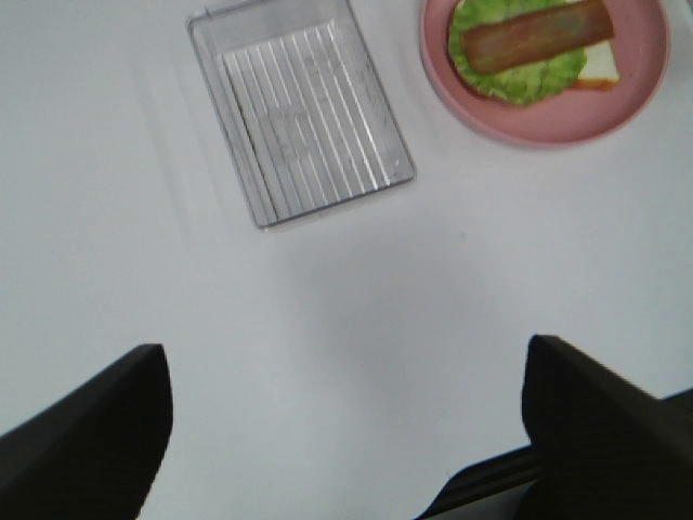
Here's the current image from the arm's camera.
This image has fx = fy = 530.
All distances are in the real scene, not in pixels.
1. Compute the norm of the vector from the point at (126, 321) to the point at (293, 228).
6.1 in
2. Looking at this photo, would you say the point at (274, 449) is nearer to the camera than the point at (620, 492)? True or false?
False
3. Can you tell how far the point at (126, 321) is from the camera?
17.2 in
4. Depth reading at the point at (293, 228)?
17.8 in
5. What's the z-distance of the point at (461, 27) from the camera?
18.0 in
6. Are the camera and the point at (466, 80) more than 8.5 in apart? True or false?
True
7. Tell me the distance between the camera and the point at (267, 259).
17.6 in
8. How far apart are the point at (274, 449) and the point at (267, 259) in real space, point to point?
5.9 in
